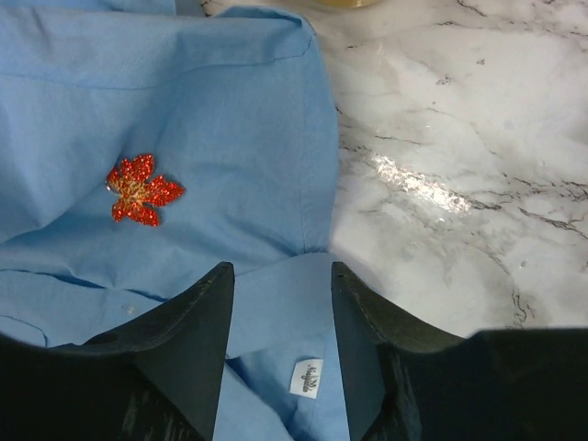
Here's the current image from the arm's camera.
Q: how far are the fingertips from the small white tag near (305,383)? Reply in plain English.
It's 135 mm.

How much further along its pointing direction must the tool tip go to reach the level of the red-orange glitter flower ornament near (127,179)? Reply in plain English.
83 mm from the fingertips.

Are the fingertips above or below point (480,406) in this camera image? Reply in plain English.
In the camera image, the fingertips are above point (480,406).

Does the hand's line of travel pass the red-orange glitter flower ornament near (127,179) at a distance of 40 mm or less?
No

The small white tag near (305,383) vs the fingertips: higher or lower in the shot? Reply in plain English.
The small white tag near (305,383) is lower in the shot.

